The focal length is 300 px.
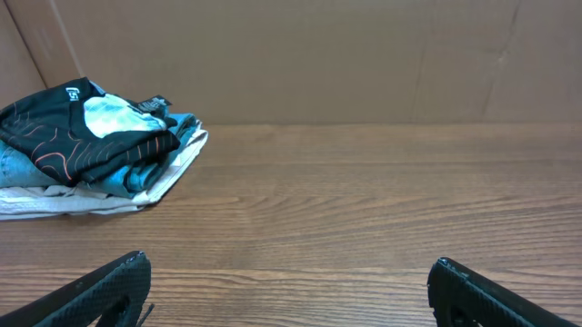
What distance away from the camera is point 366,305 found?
26.3cm

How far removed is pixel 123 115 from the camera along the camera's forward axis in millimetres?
386

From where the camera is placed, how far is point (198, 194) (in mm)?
414

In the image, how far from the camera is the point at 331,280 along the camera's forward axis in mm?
288

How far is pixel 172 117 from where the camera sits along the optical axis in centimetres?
49.2

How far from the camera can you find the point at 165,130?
1.290 ft

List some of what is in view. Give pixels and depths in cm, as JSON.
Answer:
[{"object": "dark tag", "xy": [155, 104], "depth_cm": 44.2}, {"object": "brown cardboard wall", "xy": [364, 54], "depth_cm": 54.3}]

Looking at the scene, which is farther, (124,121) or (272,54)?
(272,54)

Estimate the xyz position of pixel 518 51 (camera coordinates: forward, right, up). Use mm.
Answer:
(533, 414, 206)

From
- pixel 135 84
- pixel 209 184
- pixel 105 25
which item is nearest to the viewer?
pixel 209 184

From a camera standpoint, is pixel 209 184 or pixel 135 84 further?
pixel 135 84

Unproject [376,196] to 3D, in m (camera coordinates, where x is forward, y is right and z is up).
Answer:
(0.401, 0.114, -0.044)

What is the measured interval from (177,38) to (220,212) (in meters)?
0.354

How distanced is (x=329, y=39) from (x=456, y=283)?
521mm

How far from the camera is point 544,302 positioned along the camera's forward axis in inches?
10.30

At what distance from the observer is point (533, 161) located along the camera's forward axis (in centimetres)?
46.7

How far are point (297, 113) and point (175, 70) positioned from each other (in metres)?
0.254

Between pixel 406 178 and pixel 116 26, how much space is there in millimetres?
569
